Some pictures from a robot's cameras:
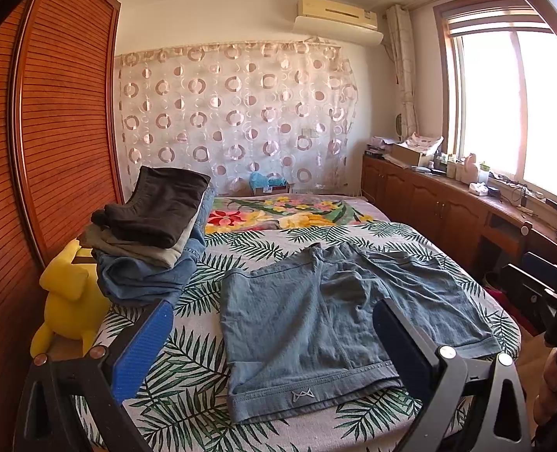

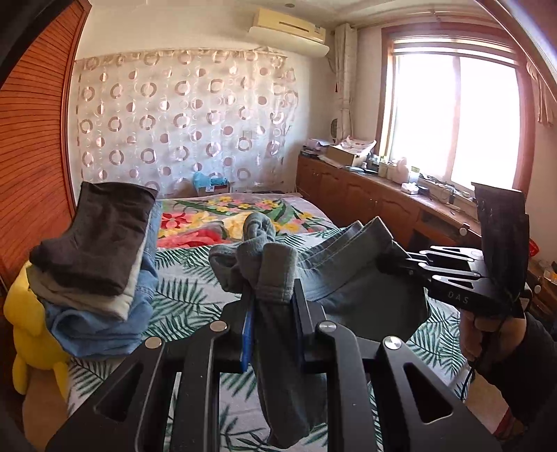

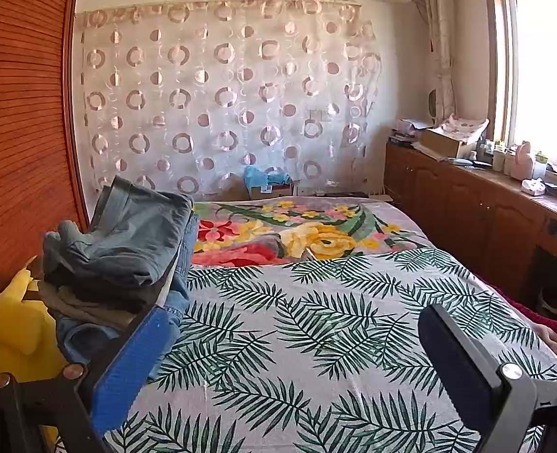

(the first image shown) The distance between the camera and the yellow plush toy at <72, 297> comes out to 39 cm.
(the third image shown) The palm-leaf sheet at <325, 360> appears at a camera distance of 34 cm.
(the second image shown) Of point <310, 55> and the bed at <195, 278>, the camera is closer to the bed at <195, 278>.
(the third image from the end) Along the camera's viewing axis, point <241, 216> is 130 cm out.
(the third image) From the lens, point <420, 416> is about 25 cm away.
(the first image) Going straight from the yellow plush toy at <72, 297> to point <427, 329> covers 69 cm.
